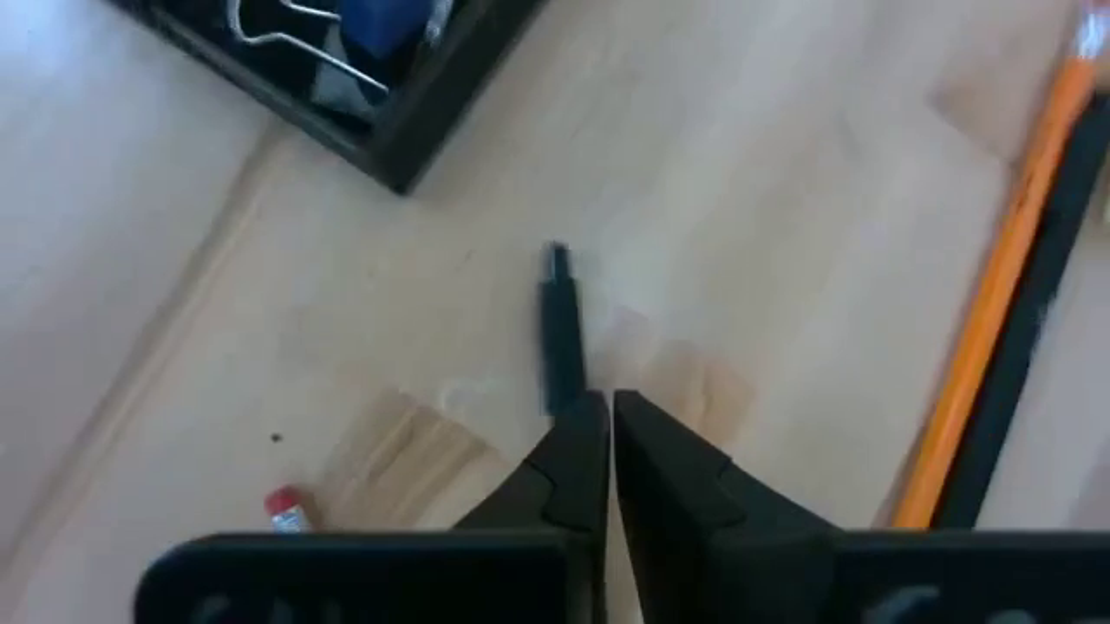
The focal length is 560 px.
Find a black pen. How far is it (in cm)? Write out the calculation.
Position in the image: (559, 349)
Edge pixels: (541, 330), (582, 328)
Size in pixels = √((582 − 541)² + (330 − 328)²) = 41 px
Physical size ≈ 1.1 cm
Distance = focal length × physical size ÷ size in pixels = 560 × 1.1 ÷ 41 = 15.0 cm
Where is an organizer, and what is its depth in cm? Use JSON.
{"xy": [373, 87], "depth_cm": 13.6}
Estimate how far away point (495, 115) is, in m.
0.152
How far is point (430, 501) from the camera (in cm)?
14.4
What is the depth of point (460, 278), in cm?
14.8
